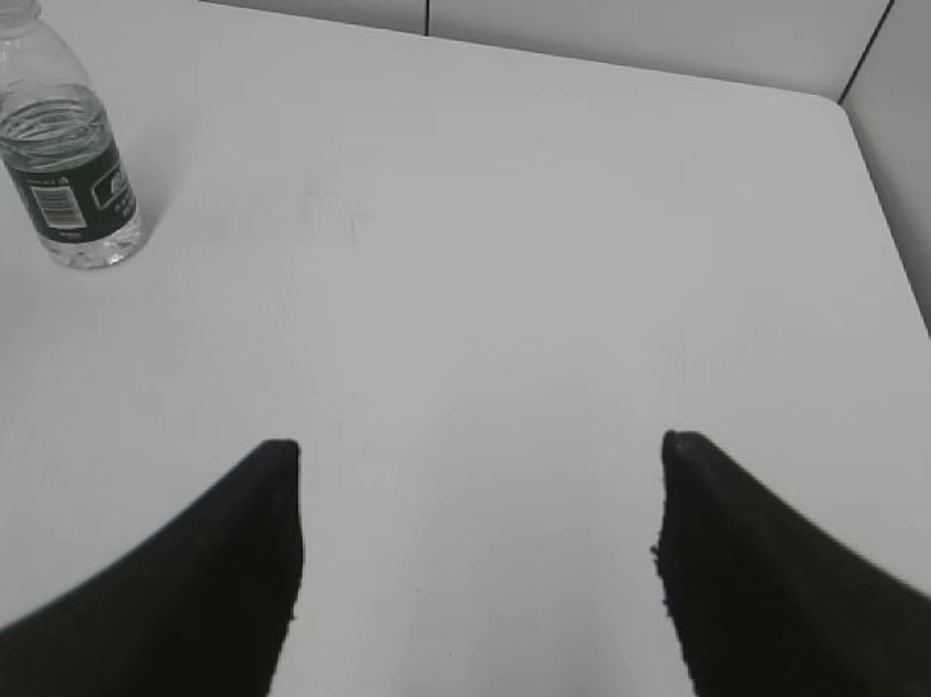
how far to the bottle near (58, 152) from the fingertips
In mm, please. Roughly is fine.
approx. 377 millimeters

